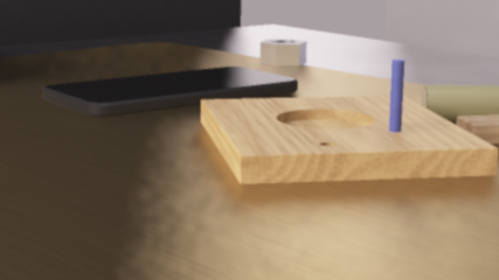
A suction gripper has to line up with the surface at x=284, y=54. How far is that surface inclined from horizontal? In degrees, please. 90
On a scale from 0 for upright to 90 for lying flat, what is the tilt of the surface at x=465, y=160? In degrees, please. 0
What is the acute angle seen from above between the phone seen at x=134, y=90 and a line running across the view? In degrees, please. 37
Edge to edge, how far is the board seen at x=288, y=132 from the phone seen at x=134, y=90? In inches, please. 1.6
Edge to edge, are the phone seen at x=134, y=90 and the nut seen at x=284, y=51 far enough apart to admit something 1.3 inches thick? Yes.
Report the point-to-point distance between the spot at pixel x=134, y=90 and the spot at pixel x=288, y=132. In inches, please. 6.3
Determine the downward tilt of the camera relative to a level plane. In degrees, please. 13
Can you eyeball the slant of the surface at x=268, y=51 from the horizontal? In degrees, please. 90
